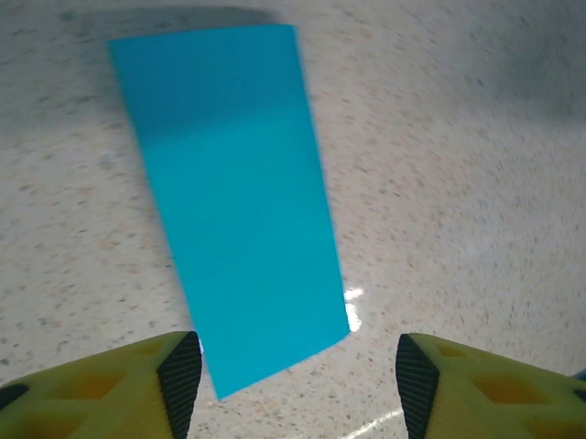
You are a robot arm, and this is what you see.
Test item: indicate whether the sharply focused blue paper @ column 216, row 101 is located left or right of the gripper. left
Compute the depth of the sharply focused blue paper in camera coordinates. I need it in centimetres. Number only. 17.9
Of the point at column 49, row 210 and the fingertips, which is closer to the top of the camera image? the point at column 49, row 210
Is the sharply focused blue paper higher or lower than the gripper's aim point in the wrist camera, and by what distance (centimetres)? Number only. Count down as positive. -4.4
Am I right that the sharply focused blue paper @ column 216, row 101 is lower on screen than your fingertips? no
